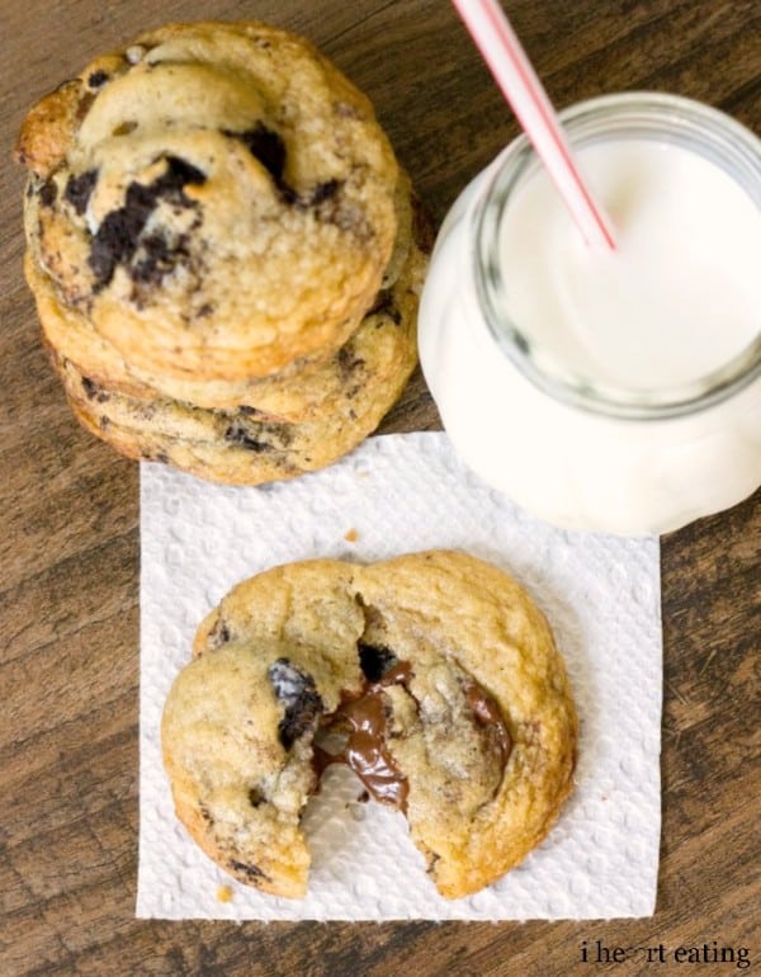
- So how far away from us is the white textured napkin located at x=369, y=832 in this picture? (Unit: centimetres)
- That's 49.2cm.
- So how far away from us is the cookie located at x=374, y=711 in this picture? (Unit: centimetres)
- That's 47.6cm.
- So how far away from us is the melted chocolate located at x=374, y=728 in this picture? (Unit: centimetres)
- That's 47.5cm.
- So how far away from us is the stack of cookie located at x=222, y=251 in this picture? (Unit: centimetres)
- That's 41.9cm.
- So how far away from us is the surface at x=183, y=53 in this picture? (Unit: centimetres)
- That's 44.2cm.
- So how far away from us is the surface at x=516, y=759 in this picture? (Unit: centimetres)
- That's 47.5cm.
